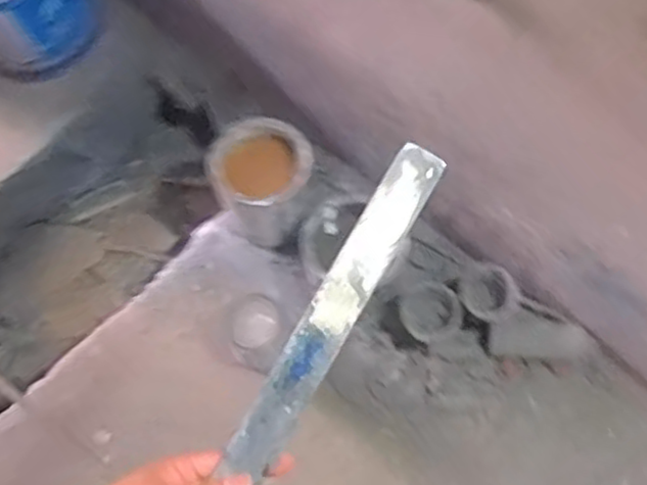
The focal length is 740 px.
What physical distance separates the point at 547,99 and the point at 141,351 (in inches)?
34.12

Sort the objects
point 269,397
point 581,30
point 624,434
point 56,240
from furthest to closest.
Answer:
point 56,240
point 624,434
point 581,30
point 269,397

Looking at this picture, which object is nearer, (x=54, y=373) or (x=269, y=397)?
(x=269, y=397)

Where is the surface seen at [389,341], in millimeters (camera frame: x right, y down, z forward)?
(121, 180, 1341)

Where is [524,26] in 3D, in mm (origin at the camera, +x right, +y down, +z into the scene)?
(218, -234, 799)

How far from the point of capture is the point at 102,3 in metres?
1.47

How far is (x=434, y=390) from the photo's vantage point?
1322 millimetres

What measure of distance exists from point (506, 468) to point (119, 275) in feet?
3.06

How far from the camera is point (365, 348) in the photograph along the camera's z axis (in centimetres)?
133.7

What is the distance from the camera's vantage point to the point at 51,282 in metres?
1.69

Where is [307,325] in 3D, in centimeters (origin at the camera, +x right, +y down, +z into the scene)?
(-1.0, 5.5, 49.4)

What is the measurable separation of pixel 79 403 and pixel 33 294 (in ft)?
1.37

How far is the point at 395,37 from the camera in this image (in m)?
1.00

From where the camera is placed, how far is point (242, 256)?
143.3 centimetres

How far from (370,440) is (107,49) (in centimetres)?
94.7

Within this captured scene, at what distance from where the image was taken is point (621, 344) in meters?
1.30

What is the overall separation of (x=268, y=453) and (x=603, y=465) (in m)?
0.98

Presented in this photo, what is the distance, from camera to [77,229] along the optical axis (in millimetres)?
1684

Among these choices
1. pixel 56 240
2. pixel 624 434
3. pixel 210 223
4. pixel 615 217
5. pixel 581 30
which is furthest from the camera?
pixel 56 240

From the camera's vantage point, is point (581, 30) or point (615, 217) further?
point (615, 217)

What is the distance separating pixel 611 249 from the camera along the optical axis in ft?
3.28

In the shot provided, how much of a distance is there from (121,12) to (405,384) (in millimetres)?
903
